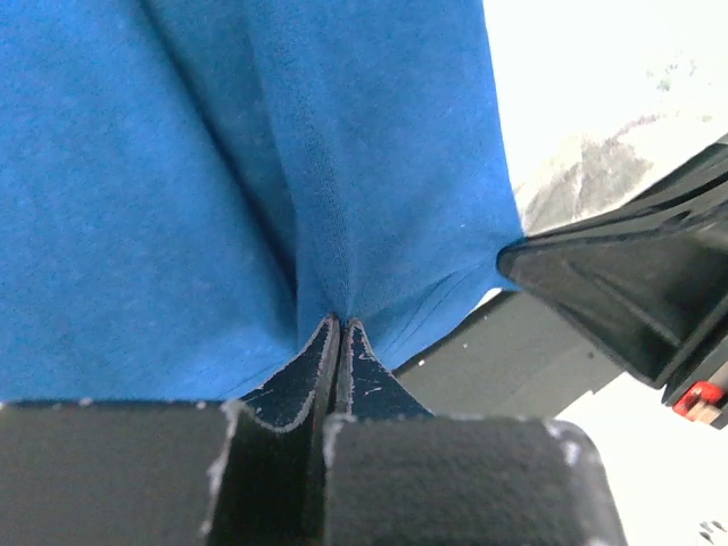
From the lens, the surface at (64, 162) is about 12 cm away.
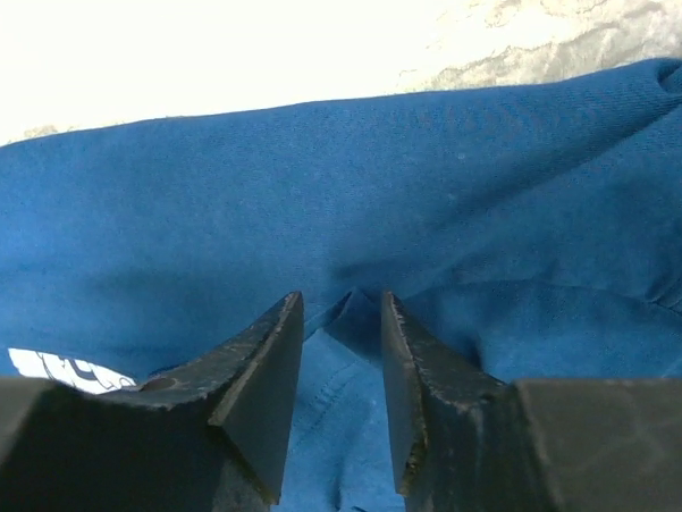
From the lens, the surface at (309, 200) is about 15 cm away.
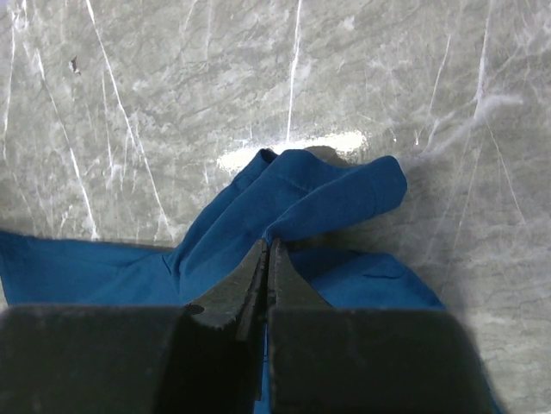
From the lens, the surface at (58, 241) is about 41 cm away.
